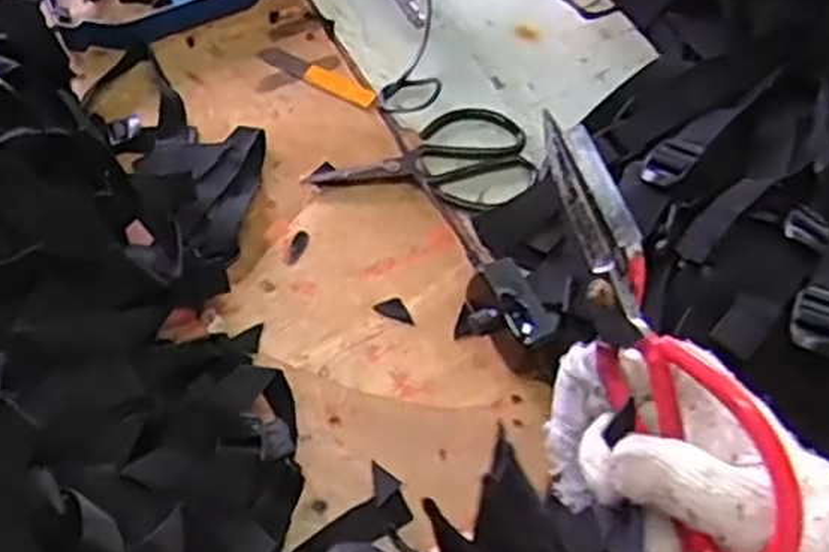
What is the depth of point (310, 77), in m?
0.726
